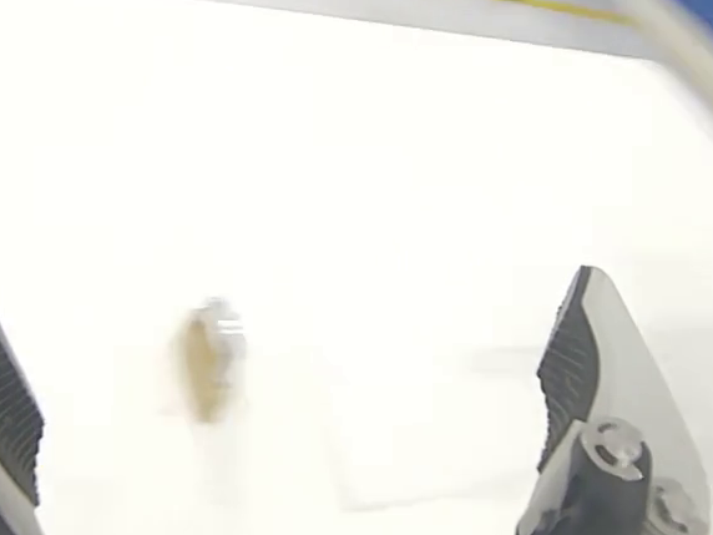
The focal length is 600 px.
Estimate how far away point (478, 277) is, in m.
0.406
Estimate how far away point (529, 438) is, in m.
0.342
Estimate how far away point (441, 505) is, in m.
0.299
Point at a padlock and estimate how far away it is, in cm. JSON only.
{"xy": [207, 363], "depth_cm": 27.2}
